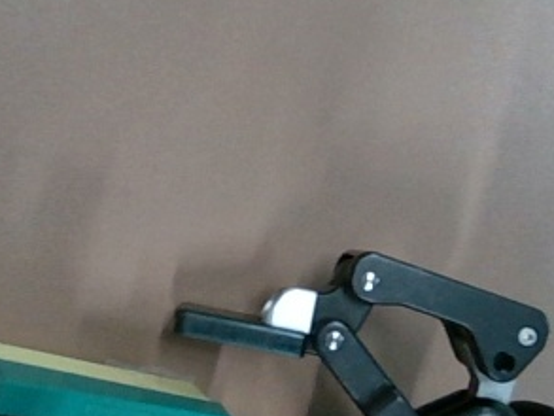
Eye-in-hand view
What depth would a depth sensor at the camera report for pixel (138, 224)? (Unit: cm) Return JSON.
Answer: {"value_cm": 21.4}
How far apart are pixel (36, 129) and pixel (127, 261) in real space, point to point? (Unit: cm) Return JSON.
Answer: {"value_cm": 4.7}
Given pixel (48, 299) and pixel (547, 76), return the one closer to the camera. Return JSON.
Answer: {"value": "pixel (48, 299)"}
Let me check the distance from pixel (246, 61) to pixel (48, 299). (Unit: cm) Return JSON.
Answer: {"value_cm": 9.3}
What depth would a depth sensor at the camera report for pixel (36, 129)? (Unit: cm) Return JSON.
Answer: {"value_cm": 19.6}
